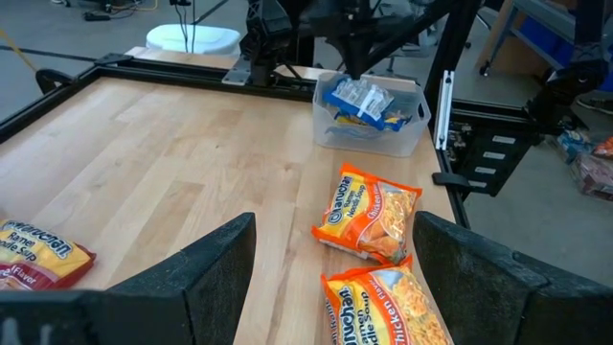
the dark red Maruchan beef packet from fingertips, gripper axes ... 0.284 m to the left; 0.138 m down; 0.171 m forward
